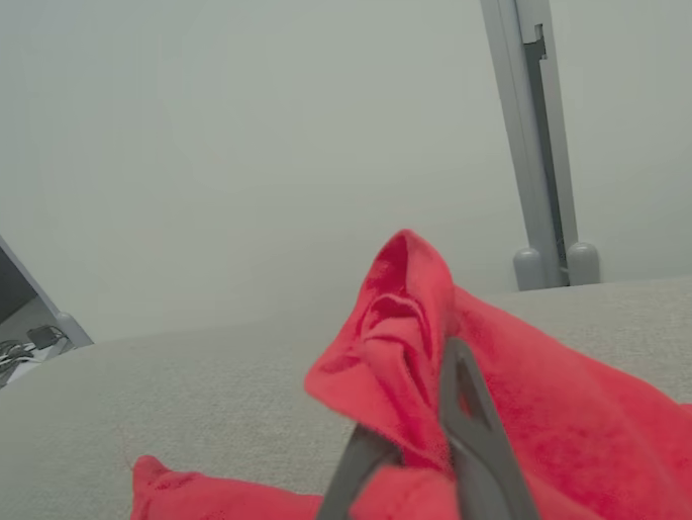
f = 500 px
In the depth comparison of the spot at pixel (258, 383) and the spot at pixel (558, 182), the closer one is the spot at pixel (258, 383).
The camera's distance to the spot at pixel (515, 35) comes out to 54.3 centimetres.
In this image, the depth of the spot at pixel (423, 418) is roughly 7.8 centimetres.
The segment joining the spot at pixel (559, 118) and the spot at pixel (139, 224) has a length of 67.8 centimetres.
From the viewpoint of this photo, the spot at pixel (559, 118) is 56.0 centimetres away.
